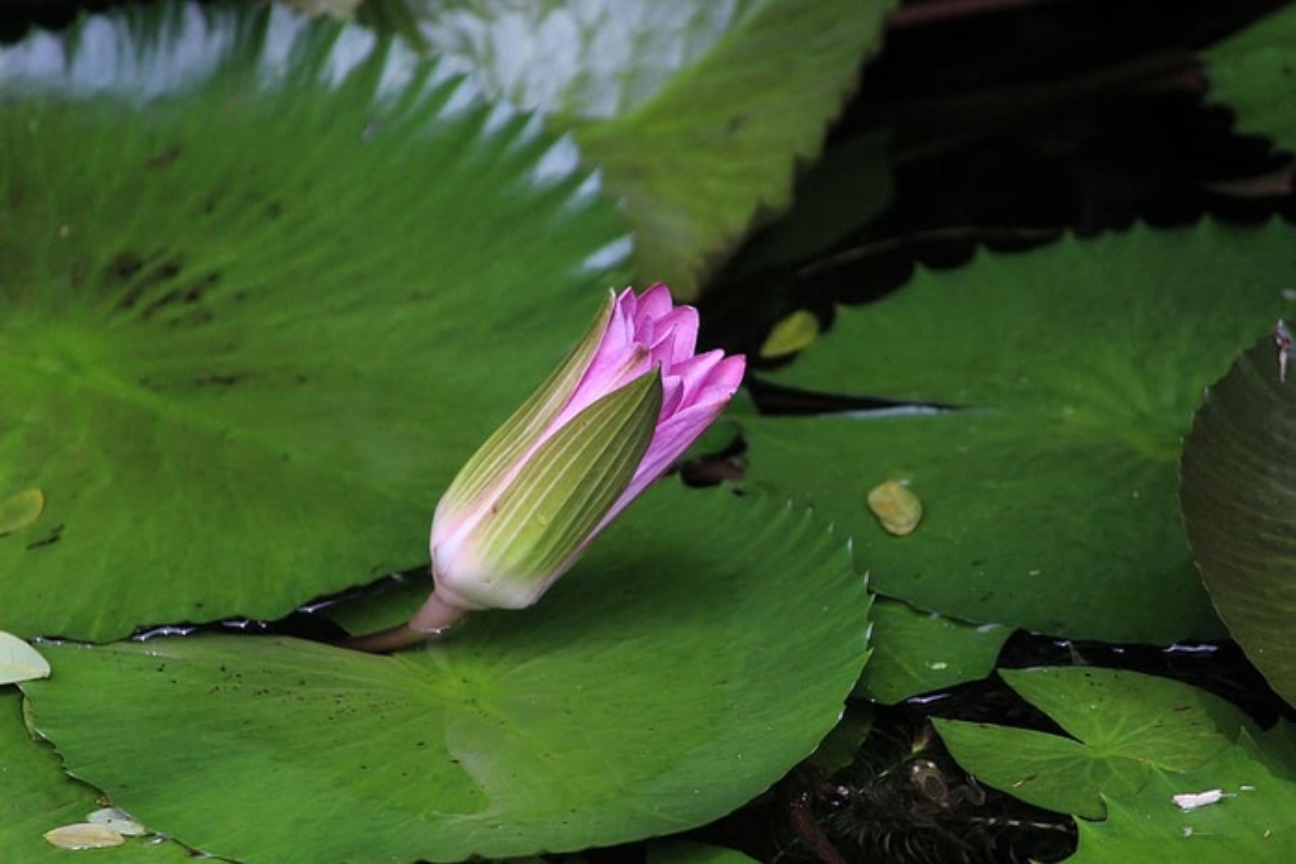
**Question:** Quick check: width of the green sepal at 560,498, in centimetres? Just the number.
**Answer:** 2.1

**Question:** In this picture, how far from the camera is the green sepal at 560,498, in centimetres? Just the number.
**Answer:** 51.8

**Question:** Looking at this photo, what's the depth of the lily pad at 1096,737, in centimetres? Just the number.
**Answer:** 56.7

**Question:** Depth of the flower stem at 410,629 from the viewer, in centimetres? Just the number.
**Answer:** 56.2

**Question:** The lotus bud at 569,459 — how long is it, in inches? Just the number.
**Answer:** 3.9

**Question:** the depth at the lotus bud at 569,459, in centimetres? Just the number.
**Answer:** 51.4

